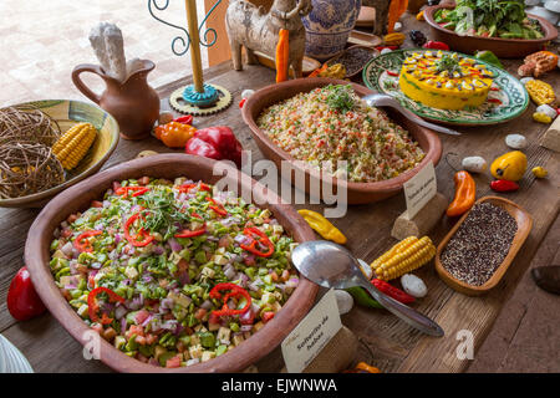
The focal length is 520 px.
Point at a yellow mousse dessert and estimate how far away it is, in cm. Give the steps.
Position in the image: (444, 80)
Opposite edges: (401, 74), (490, 86)
Size in pixels = √((490 - 401)² + (86 - 74)²) = 90 px
Actual size ≈ 17.9 cm
Depth = focal length × actual size / size in pixels = 520 × 17.9 / 90 = 103.4 cm
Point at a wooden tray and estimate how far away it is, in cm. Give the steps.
Position in the image: (508, 259)
Opposite edges: (452, 287), (523, 209)
Size in pixels = √((523 - 452)² + (287 - 209)²) = 105 px
Actual size ≈ 15.7 cm
Depth = focal length × actual size / size in pixels = 520 × 15.7 / 105 = 77.8 cm
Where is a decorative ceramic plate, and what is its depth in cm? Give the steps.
Position in the image: (477, 116)
Opposite edges: (362, 75), (525, 108)
Size in pixels = √((525 - 362)² + (108 - 75)²) = 166 px
Actual size ≈ 33.8 cm
Depth = focal length × actual size / size in pixels = 520 × 33.8 / 166 = 105.9 cm
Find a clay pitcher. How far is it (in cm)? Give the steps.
Position in the image: (125, 98)
Opposite edges: (79, 65), (154, 121)
Size in pixels = √((154 - 79)² + (121 - 65)²) = 94 px
Actual size ≈ 15.9 cm
Depth = focal length × actual size / size in pixels = 520 × 15.9 / 94 = 88.0 cm
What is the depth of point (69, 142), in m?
0.80
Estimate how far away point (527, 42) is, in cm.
126.0
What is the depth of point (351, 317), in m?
0.69
